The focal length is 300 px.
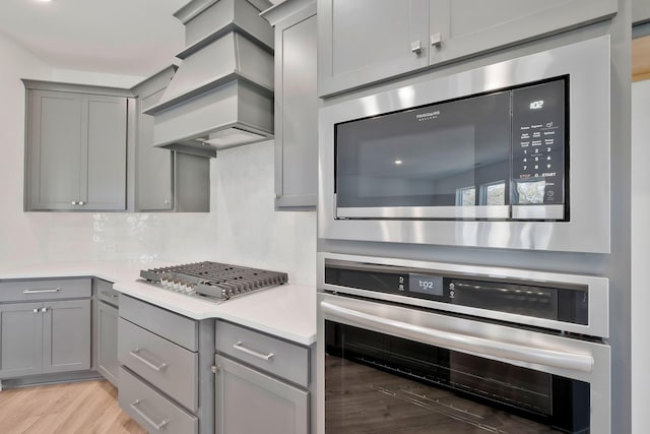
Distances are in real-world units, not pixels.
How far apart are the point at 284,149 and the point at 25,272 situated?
2424 mm

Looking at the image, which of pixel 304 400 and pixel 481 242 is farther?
pixel 304 400

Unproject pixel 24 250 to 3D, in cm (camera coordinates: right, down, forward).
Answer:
(-268, 30, 270)

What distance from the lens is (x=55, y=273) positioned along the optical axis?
2385mm

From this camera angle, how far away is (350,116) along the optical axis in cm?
97

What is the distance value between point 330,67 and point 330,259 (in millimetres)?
655

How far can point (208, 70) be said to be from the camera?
177cm

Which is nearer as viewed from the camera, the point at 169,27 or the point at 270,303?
the point at 270,303

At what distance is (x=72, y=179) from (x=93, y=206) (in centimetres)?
30

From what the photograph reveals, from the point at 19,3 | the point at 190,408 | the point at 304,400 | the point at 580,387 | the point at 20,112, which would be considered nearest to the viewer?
the point at 580,387

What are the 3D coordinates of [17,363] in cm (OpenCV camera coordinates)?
(-242, 115, 237)

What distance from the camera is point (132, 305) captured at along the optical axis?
71.7 inches

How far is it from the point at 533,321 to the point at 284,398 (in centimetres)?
94

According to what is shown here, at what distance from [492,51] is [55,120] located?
11.1 feet

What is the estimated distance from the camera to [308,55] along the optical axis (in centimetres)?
152

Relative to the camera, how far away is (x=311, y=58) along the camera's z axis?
1506 mm

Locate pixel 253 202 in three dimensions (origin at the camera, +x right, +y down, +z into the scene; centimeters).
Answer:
(-55, -11, 231)

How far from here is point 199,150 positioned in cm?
238

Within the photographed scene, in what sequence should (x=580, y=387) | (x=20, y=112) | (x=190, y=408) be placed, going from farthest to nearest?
(x=20, y=112)
(x=190, y=408)
(x=580, y=387)

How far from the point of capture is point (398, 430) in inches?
34.1

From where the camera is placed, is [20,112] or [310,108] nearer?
[310,108]

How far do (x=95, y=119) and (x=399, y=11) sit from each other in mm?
2904

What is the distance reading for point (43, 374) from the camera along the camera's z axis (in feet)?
7.96
